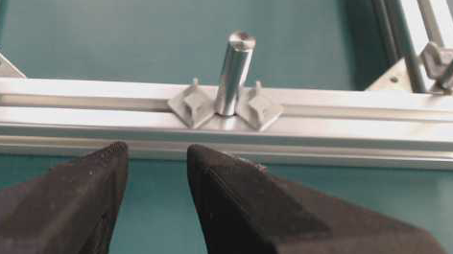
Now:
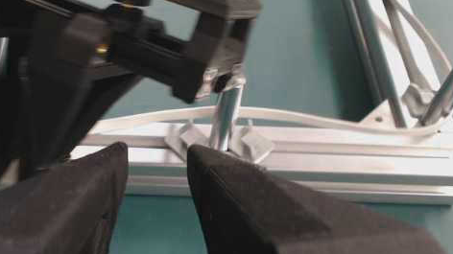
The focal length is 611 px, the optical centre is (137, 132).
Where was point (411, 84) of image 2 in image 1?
[429, 42]
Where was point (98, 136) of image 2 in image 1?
[98, 98]
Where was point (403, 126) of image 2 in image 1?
[420, 87]
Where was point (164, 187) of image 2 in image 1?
[167, 152]
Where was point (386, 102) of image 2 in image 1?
[402, 61]
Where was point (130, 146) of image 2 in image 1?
[131, 109]
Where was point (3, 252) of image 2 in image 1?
on the gripper
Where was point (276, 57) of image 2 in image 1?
[287, 10]
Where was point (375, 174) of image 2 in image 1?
[389, 140]
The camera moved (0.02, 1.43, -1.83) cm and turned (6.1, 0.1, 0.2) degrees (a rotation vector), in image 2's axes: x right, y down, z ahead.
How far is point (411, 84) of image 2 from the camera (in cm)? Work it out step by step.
Same point in image 1: (429, 42)
Lens distortion: small
With the camera's turn undone = (429, 42) rotated by (-6.1, -0.1, -0.2) degrees = (425, 107)
Shift in y = 107 - 84 = 23 px
Pixels from centre = 107 - 132 = -25 px
Depth = (focal length * move down - pixels from centre * move ahead) / shift = (611 * 1.43 - (-25) * (-1.83)) / 23 = (873.73 - 45.75) / 23 = 827.98 / 23 = 36.0 cm
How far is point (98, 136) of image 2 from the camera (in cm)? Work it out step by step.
Same point in image 1: (98, 98)
Lens distortion: small
With the camera's turn undone = (98, 98) rotated by (-6.1, -0.1, -0.2) degrees = (97, 163)
Shift in y = 163 - 136 = 27 px
Pixels from centre = 163 - 132 = 31 px
Depth = (focal length * move down - pixels from centre * move ahead) / shift = (611 * 1.43 - 31 * (-1.83)) / 27 = (873.73 - (-56.73)) / 27 = 930.46 / 27 = 34.5 cm
